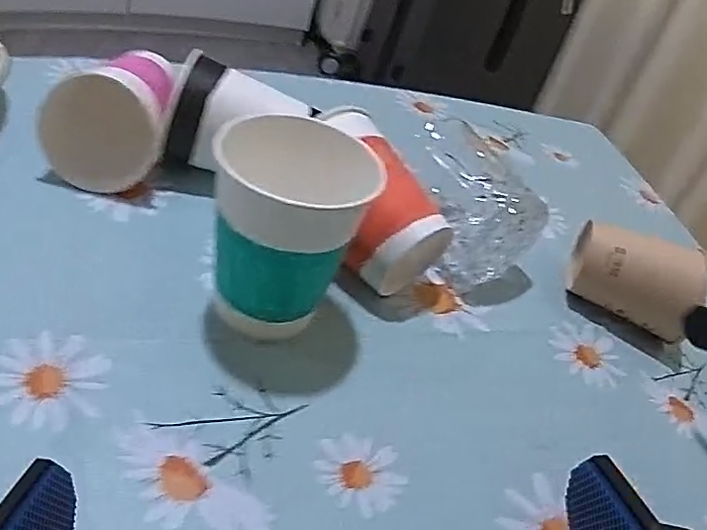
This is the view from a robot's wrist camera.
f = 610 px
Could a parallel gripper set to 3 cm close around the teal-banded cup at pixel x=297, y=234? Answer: No.
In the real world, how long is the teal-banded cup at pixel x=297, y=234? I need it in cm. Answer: Best guess, 10.6 cm.
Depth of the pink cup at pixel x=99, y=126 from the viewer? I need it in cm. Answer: Somewhere near 32.7 cm.
